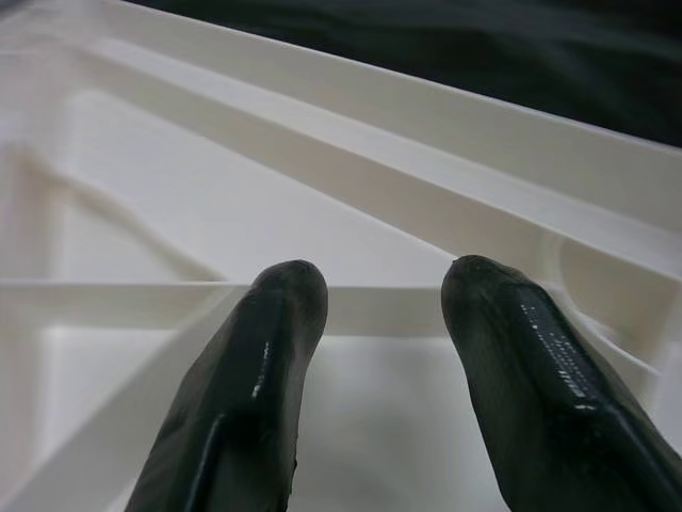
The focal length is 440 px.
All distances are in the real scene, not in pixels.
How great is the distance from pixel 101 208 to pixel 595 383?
197 millimetres

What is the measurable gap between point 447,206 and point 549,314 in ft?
0.298

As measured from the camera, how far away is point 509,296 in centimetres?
7.2

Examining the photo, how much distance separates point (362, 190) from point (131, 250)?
0.094 m

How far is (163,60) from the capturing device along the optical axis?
0.252 metres

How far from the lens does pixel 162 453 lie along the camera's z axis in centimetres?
5.9

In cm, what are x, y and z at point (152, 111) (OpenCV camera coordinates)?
(-10.7, -7.9, 23.7)

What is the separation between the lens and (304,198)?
17.9 cm

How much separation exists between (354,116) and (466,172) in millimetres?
60

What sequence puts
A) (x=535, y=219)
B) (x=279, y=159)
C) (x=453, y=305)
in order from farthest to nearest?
(x=279, y=159) → (x=535, y=219) → (x=453, y=305)

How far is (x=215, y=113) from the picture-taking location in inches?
8.44

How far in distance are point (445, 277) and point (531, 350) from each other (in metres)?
0.037

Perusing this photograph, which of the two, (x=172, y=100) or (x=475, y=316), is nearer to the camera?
(x=475, y=316)

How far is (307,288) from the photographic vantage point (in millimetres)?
86

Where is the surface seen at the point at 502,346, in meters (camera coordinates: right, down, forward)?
(0.025, 0.015, 0.068)

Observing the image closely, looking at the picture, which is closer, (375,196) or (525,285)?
(525,285)

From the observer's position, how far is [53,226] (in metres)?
0.183

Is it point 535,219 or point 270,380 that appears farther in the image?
point 535,219

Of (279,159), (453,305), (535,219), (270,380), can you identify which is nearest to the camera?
(270,380)

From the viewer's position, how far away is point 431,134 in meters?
0.175

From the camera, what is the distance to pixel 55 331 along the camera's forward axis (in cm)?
14.6

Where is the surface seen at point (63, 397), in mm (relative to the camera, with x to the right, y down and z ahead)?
(-87, 44, 130)

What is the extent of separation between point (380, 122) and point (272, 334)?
0.140 metres
